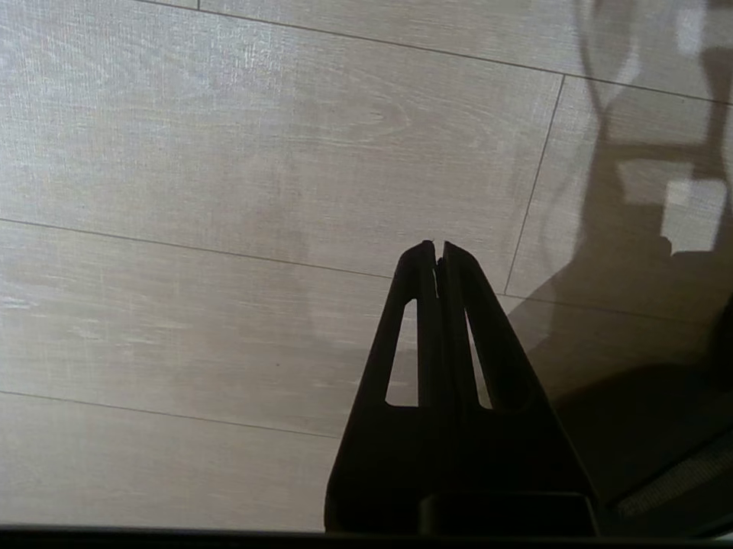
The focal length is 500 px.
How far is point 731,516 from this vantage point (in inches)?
9.73

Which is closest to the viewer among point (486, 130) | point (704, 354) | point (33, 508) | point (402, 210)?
point (486, 130)

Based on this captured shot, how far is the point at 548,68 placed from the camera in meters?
0.384

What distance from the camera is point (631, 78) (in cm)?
38.2

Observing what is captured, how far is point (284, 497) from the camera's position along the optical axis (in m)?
0.587

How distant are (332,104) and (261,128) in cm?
6.3

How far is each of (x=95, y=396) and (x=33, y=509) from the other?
0.209m

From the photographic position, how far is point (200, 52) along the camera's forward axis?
39.9 centimetres

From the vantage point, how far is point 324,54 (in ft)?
1.287

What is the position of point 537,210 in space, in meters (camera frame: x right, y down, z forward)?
(0.151, -0.057, 0.430)

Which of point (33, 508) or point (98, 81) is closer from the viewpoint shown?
point (98, 81)

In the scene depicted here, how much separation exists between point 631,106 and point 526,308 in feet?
0.641

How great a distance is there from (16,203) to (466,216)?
405 millimetres

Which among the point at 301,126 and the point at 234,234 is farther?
the point at 234,234

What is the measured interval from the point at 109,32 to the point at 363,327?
1.062ft

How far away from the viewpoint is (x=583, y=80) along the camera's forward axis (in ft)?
1.265

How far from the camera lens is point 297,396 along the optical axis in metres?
0.525

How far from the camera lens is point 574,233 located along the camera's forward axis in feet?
1.430

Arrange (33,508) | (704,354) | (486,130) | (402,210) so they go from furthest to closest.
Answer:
(33,508)
(704,354)
(402,210)
(486,130)

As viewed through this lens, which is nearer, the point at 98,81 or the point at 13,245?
the point at 98,81

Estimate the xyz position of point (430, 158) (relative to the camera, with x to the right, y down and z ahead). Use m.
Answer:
(0.055, -0.099, 0.419)

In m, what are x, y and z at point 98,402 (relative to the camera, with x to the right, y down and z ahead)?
(-0.288, 0.138, 0.546)

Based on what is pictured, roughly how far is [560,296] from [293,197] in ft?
0.863
